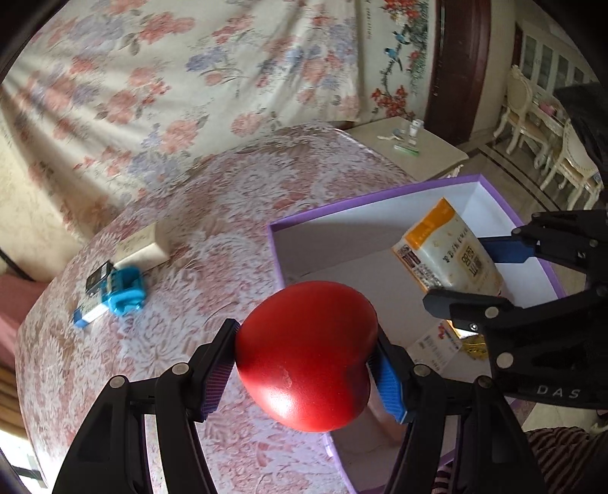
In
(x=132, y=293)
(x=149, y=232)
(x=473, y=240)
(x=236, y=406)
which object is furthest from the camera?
(x=149, y=232)

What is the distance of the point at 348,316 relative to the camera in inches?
3.48

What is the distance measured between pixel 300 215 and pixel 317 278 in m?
0.115

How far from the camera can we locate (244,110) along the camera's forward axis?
0.630 m

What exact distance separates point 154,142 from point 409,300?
76.5 cm

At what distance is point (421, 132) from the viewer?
902 millimetres

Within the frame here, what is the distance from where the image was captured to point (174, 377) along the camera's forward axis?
66 mm

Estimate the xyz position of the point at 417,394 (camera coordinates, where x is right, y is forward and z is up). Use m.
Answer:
(0.040, 0.063, -0.045)

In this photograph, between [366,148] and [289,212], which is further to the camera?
[366,148]

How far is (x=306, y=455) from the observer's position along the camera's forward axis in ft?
0.630

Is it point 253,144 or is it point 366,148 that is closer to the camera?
point 366,148

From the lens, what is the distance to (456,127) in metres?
1.411

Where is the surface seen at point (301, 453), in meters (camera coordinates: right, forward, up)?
(0.001, 0.193, -0.210)

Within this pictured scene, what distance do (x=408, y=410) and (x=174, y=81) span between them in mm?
771

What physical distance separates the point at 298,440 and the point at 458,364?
8.13 inches

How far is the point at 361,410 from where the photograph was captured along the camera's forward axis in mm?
78

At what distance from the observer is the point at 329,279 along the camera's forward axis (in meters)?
0.298

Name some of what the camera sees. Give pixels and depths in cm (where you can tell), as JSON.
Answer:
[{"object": "purple box", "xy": [360, 200], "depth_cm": 22.0}, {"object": "blue toy", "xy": [125, 293], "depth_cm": 28.3}, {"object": "floral tablecloth", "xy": [213, 236], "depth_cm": 36.8}, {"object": "blue-white pack", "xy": [89, 314]}, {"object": "black card", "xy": [99, 277], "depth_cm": 31.1}, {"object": "beige box", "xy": [141, 245], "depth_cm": 31.4}]
